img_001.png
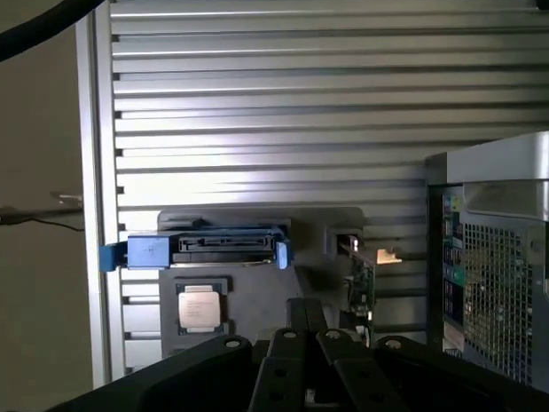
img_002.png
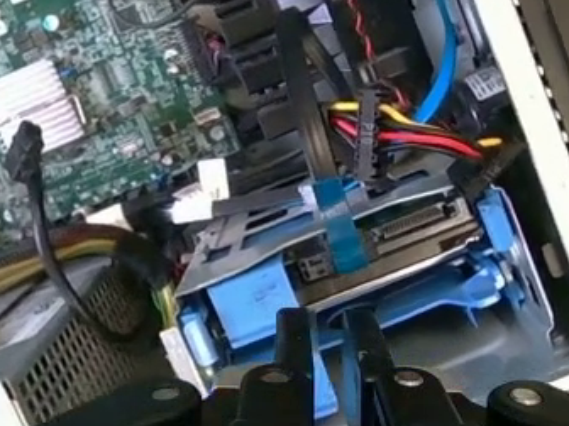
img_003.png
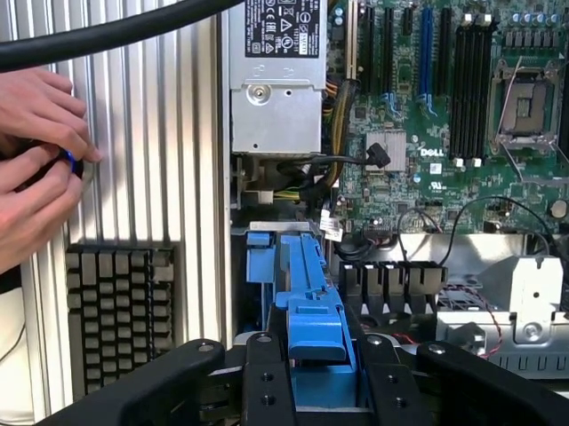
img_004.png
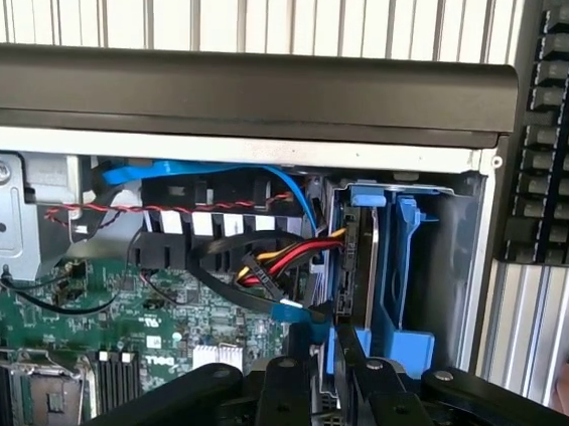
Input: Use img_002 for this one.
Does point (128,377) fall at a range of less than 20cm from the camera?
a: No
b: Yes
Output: a: No
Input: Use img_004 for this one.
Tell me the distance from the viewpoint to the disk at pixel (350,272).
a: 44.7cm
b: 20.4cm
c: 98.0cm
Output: b: 20.4cm
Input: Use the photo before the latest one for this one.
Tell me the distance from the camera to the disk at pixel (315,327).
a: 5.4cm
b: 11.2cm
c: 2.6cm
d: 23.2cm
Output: b: 11.2cm
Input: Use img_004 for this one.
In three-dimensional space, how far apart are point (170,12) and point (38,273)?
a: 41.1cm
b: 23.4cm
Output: b: 23.4cm
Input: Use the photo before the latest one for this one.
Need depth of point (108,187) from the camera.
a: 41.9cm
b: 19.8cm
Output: a: 41.9cm
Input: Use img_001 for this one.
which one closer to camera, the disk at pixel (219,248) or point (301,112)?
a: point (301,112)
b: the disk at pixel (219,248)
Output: b: the disk at pixel (219,248)
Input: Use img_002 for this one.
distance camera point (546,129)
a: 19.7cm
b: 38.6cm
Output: a: 19.7cm
